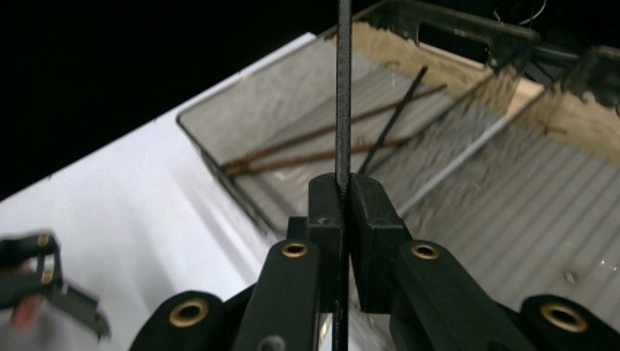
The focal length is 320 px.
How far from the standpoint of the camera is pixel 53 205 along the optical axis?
32.2cm

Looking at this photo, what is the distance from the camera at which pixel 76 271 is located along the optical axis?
267 mm

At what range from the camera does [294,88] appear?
31.8 centimetres

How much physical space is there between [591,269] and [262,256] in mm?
223

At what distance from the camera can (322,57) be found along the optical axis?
1.039 feet

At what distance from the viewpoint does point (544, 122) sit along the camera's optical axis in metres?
0.265

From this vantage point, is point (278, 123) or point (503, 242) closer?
point (503, 242)

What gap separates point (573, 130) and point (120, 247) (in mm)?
401

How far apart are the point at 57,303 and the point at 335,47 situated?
297mm

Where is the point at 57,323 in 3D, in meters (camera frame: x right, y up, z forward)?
(-0.191, -0.112, 0.239)

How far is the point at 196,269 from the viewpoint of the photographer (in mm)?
249

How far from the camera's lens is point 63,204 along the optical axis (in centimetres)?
32.1

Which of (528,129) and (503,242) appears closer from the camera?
(503,242)

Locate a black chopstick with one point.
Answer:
(344,88)

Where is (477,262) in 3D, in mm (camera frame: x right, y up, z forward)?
(116, -59, 217)

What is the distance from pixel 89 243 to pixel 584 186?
41.3 cm

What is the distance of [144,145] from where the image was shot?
361 millimetres

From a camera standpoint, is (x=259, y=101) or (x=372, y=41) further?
(x=372, y=41)
